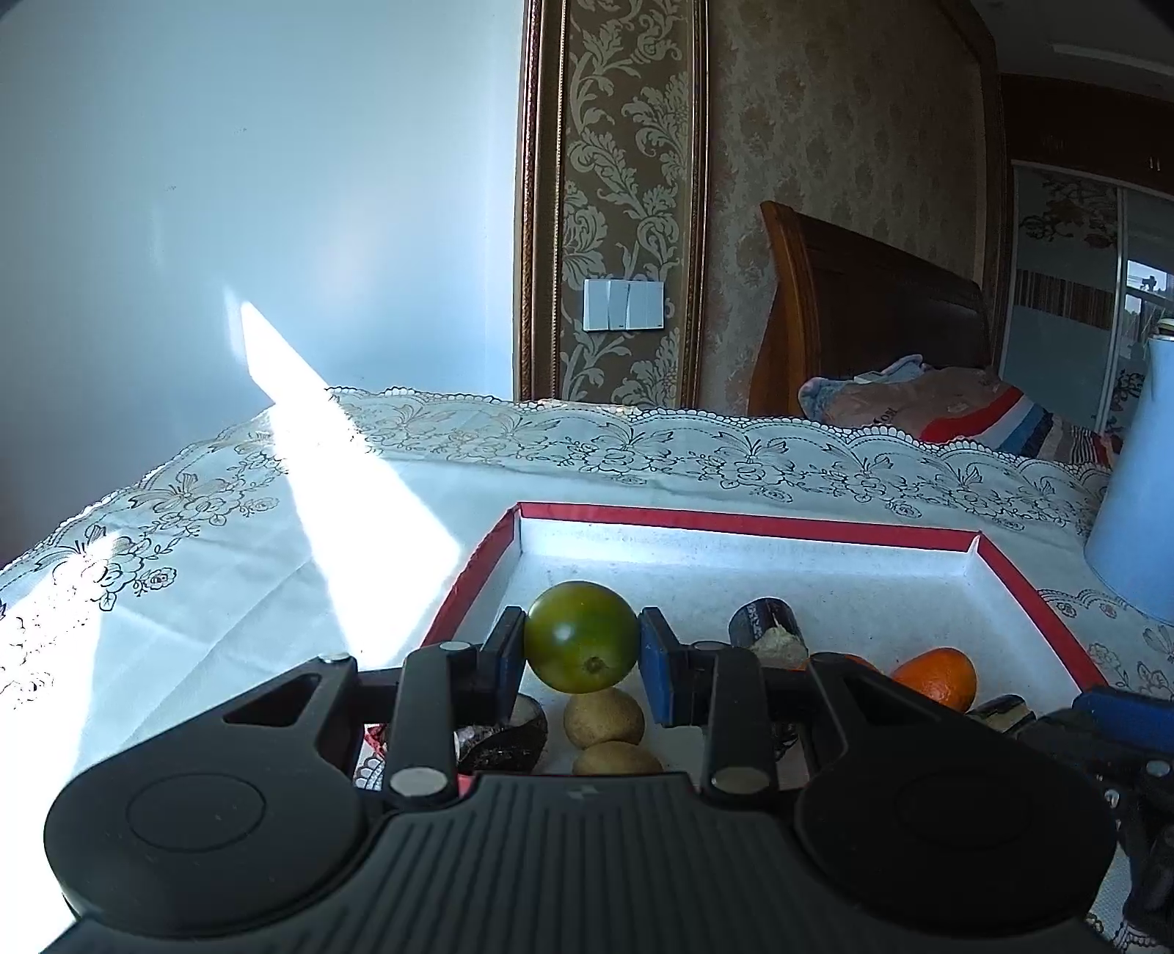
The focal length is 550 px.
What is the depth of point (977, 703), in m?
0.21
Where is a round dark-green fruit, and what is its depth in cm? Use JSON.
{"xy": [580, 627], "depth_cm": 13.6}
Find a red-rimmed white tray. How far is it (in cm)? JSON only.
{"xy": [882, 594], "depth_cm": 29.4}
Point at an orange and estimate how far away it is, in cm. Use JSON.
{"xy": [939, 674], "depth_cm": 18.2}
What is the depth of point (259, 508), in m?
0.38
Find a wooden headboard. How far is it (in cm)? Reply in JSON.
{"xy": [858, 303], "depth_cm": 125.2}
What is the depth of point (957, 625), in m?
0.26
